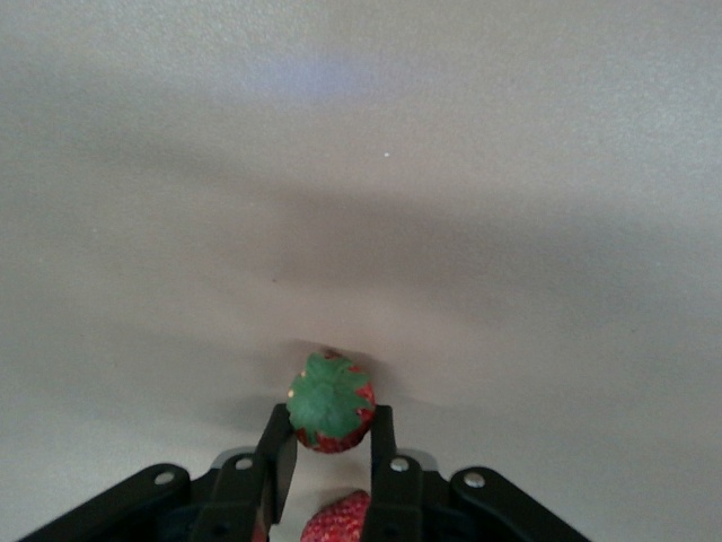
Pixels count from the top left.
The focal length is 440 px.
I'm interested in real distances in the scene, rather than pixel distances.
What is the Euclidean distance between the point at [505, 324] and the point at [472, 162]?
roughly 2.3 inches
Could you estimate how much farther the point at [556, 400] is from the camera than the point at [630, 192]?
roughly 1.0 inches
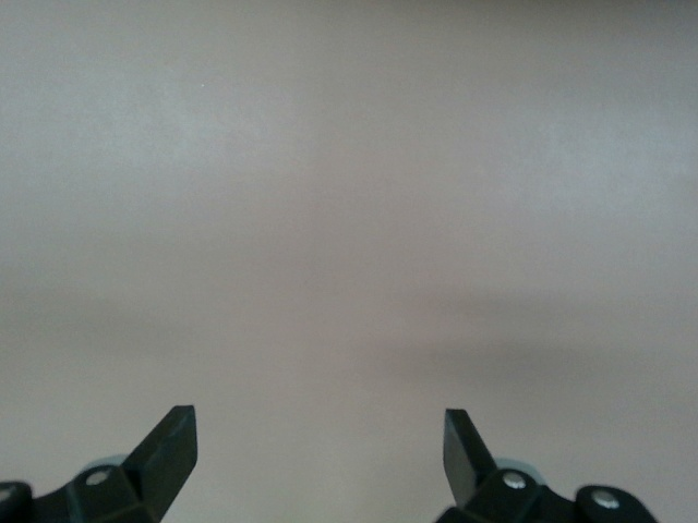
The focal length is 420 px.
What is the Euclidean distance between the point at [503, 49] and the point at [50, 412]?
roughly 30.5 inches
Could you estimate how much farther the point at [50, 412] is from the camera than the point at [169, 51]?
roughly 3.0 inches
